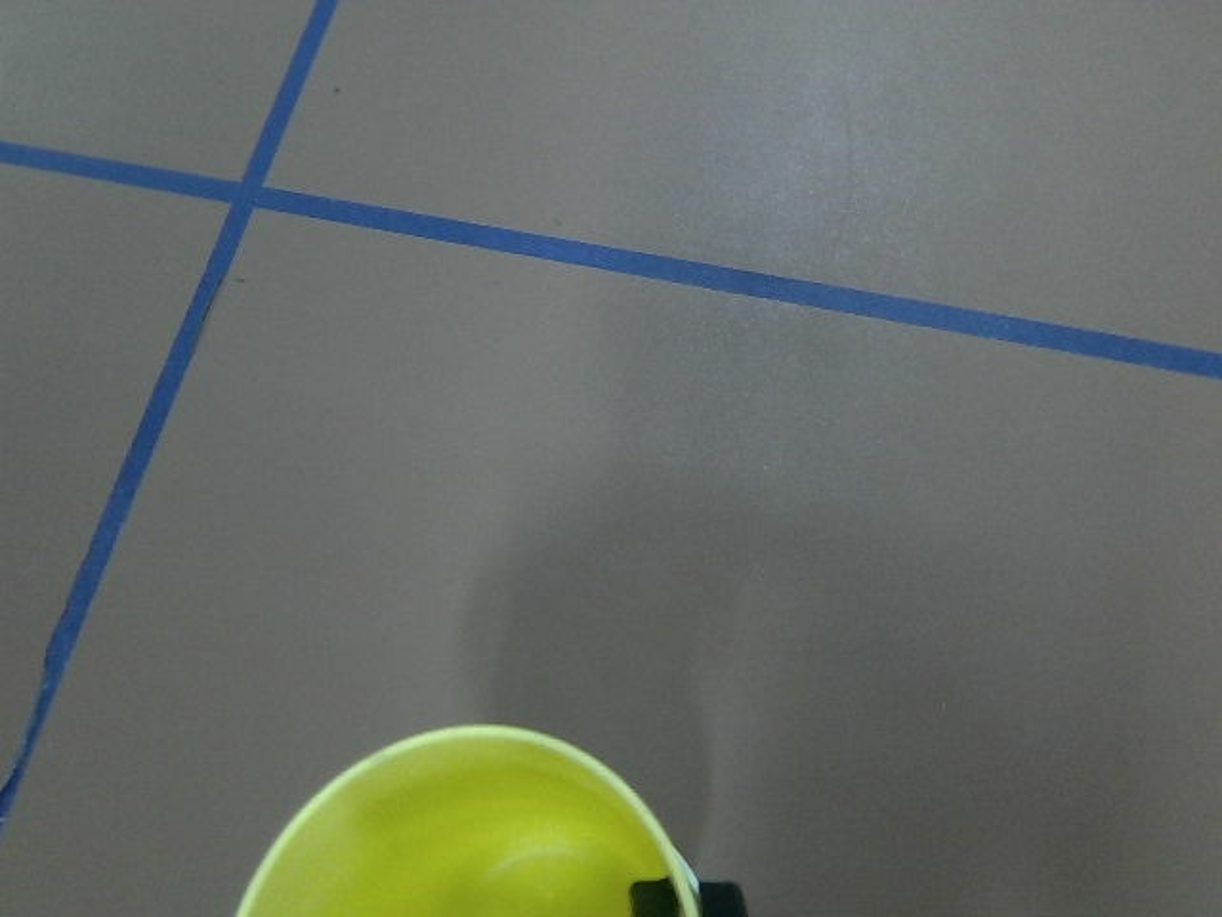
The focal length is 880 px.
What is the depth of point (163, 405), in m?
0.346
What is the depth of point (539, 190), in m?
0.362
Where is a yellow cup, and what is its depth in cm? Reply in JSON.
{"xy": [464, 820], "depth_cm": 21.5}
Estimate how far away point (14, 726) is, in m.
0.314
